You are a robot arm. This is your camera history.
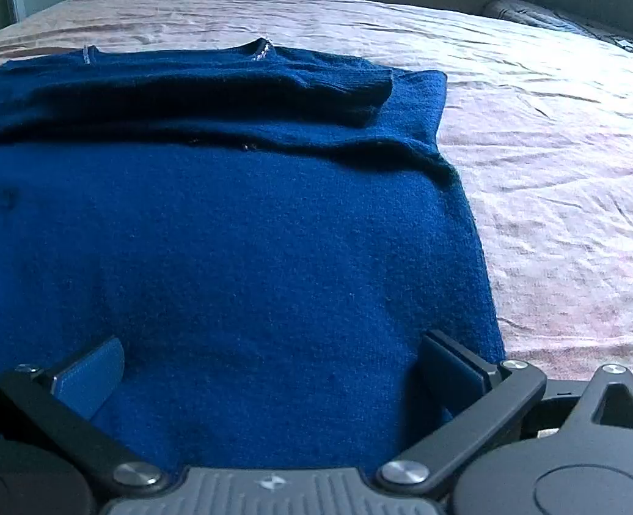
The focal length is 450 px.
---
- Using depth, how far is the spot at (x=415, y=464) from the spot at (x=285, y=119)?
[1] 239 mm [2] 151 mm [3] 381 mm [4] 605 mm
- [1]
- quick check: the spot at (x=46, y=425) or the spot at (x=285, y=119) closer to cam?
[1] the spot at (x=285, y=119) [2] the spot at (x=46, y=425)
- [2]
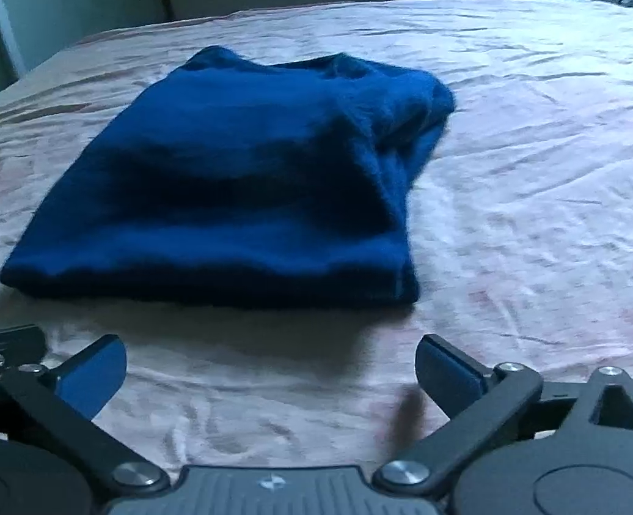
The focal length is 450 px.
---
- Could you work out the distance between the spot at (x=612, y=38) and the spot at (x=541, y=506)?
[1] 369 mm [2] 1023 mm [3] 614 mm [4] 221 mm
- [3]
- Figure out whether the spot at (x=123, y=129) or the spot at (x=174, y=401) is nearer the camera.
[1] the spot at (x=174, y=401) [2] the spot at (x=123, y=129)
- [1]
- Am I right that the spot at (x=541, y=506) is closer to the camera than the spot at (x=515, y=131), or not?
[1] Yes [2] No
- [1]
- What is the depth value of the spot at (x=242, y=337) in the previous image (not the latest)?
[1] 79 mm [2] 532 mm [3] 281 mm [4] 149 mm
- [4]
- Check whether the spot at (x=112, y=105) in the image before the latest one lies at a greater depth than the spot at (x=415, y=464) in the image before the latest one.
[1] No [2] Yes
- [2]
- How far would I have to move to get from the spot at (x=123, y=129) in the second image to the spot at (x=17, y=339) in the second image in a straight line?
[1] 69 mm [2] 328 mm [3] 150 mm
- [3]
